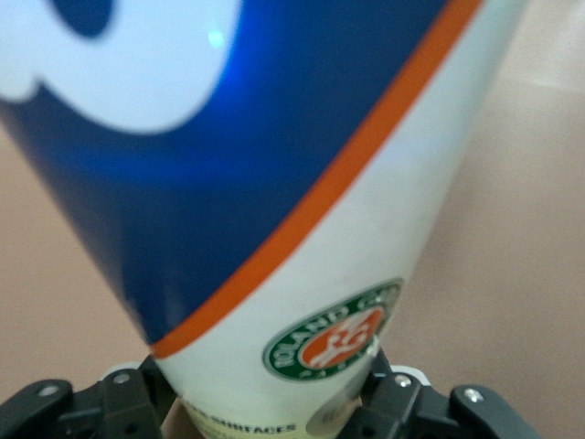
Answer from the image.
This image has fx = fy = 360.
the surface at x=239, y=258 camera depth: 2.5 in
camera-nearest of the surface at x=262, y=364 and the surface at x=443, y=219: the surface at x=262, y=364
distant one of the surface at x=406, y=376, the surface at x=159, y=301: the surface at x=406, y=376
